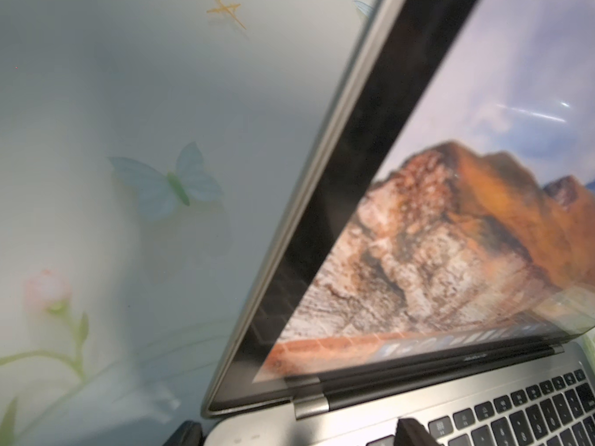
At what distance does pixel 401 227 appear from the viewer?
66 millimetres

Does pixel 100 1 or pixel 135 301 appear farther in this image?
pixel 100 1

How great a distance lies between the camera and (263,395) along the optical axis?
97 mm

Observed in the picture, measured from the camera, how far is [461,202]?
0.219 feet

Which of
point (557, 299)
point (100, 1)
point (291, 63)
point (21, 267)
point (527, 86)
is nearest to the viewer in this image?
point (527, 86)

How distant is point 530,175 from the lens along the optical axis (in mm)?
68

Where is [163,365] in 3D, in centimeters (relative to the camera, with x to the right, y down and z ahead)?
(-4.5, 4.5, 9.6)

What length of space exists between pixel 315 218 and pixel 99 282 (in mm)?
84

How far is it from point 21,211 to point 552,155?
0.495 ft

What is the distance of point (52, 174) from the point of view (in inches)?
4.31

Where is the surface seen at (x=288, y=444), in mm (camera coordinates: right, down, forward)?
(-3, 73, 97)

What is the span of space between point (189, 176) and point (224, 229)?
0.027m

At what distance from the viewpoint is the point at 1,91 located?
11.6 centimetres

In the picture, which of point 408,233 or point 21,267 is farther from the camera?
point 21,267

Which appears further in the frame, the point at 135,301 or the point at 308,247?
the point at 135,301

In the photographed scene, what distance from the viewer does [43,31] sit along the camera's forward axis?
0.451 ft

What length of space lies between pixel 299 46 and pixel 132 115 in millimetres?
140

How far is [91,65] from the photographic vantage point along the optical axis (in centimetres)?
14.1

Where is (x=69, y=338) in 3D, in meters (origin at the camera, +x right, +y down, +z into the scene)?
(-0.071, 0.034, 0.089)

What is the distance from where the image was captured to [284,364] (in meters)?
0.089

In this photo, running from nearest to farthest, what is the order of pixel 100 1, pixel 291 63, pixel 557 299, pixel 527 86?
pixel 527 86, pixel 557 299, pixel 100 1, pixel 291 63

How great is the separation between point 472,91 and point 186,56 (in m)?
0.161

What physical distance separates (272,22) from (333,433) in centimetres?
24.2
